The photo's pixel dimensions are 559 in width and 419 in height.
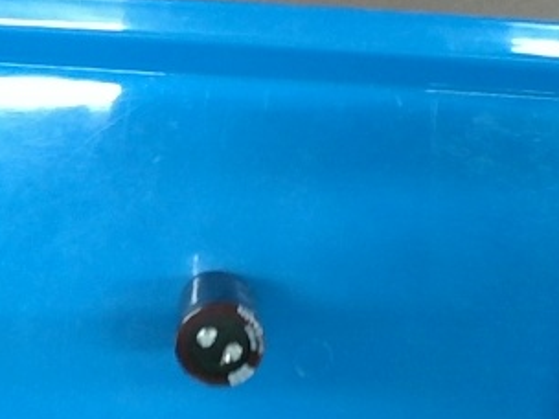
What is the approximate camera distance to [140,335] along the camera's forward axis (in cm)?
28.1

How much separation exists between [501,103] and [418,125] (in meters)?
0.032

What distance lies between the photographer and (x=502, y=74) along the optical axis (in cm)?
26.9

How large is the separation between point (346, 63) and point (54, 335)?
6.07 inches

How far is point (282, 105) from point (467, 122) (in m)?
0.072

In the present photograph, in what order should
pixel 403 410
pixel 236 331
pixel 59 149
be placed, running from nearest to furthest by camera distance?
pixel 236 331
pixel 59 149
pixel 403 410

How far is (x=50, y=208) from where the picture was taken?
10.60 inches

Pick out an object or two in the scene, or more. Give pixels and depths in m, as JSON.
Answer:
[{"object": "capacitor", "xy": [223, 328], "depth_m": 0.232}, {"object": "tray", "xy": [245, 10], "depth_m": 0.240}]

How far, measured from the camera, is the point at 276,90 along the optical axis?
27.3 cm

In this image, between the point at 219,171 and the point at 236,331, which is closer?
the point at 236,331

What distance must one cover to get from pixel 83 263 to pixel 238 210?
6.4 cm

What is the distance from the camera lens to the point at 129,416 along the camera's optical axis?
28.5cm

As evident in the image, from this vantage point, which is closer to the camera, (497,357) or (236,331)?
(236,331)

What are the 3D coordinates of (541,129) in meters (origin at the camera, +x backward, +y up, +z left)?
(-0.288, 0.031, -0.099)

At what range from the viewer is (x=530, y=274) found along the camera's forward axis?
296mm

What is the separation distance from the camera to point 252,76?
27.0 cm

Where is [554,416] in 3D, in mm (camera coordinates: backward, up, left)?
(-307, -86, -113)

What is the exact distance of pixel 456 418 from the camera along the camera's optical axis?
0.302 metres
